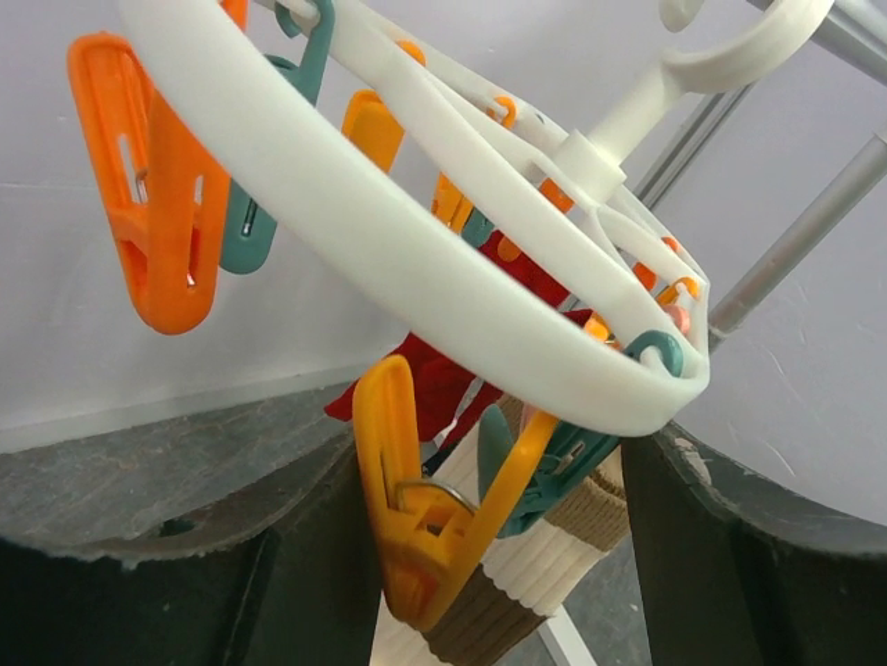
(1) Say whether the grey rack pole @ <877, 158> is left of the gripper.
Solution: no
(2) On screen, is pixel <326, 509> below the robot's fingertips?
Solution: Yes.
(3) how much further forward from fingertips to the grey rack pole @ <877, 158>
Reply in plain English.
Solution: Around 20.8 centimeters forward.
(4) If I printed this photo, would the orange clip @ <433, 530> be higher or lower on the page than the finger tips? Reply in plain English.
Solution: The orange clip @ <433, 530> is lower in the photo.
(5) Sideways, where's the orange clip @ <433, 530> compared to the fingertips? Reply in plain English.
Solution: Should be 1.4 centimeters left.
